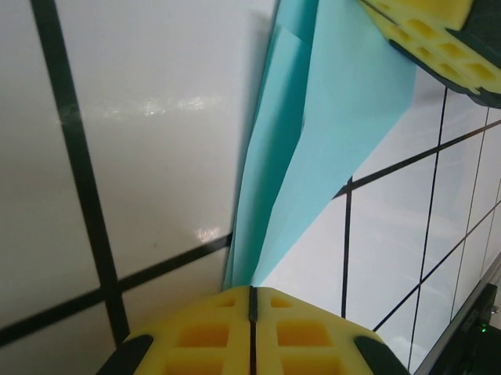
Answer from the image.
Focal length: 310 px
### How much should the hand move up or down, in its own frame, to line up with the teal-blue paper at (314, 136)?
0.040 meters up

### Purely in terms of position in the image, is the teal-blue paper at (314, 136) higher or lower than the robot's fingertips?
higher

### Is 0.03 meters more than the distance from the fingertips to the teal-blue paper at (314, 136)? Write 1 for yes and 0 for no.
0

